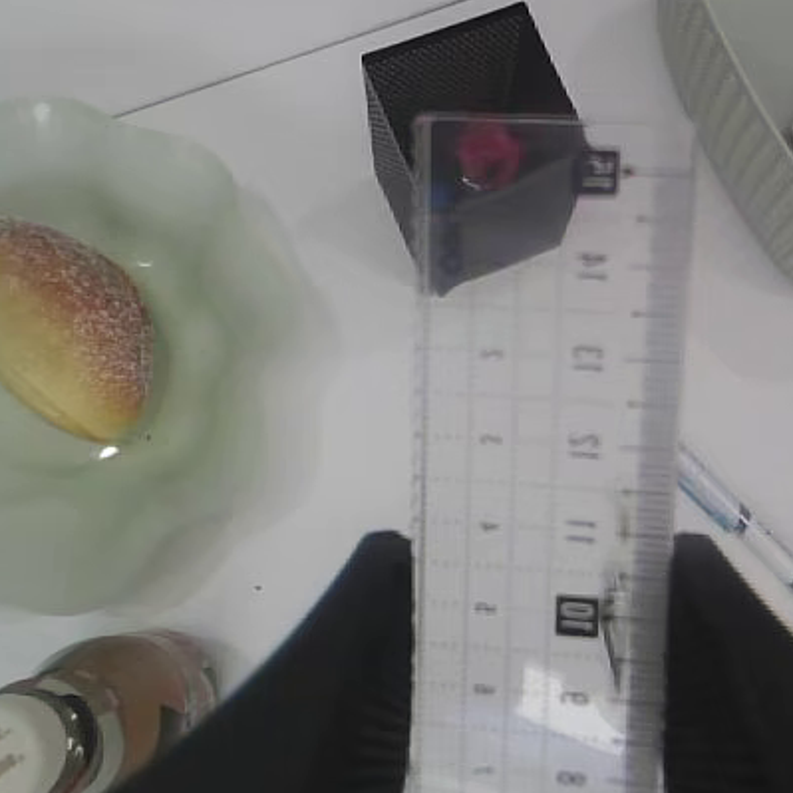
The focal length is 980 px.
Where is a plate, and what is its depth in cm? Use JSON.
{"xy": [12, 511], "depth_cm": 42.8}
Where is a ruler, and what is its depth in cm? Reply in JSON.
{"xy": [547, 386], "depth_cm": 10.7}
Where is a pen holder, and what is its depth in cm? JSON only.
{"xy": [507, 193], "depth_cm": 10.5}
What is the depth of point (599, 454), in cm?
10.7
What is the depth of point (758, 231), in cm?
48.5
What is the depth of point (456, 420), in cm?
10.8
